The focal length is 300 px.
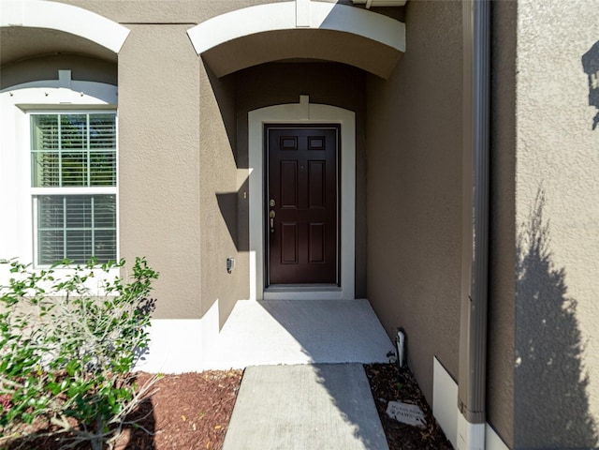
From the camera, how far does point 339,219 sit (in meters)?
3.86

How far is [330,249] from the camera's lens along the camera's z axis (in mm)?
3984

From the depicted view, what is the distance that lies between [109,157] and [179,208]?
954 mm

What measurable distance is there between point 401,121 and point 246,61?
4.74ft

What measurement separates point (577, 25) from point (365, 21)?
147cm

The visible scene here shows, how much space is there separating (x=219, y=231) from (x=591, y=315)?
2.56 m

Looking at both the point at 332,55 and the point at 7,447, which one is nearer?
the point at 7,447

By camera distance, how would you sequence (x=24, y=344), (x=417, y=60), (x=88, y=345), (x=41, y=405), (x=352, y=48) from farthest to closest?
(x=352, y=48)
(x=417, y=60)
(x=88, y=345)
(x=24, y=344)
(x=41, y=405)

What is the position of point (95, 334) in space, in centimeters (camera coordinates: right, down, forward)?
(-121, 65, 181)

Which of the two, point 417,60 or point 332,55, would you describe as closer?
point 417,60

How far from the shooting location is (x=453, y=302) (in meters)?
1.63

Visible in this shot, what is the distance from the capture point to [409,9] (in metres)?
2.26

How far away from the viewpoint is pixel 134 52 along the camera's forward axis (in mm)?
2260

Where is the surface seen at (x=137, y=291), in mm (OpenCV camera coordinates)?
(-1079, 438, 2021)

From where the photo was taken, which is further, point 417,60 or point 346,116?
point 346,116

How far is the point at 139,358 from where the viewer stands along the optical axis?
228 cm

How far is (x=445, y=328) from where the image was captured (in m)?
1.72

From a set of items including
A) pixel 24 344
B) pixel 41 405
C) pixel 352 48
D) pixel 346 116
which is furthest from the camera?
pixel 346 116

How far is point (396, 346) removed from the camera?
2.41m

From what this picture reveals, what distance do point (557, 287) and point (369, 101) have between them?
2.87m

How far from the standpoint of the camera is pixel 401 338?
7.65 feet

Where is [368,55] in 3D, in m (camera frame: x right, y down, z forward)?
(0.58, -1.42, 2.56)

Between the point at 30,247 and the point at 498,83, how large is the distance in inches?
141
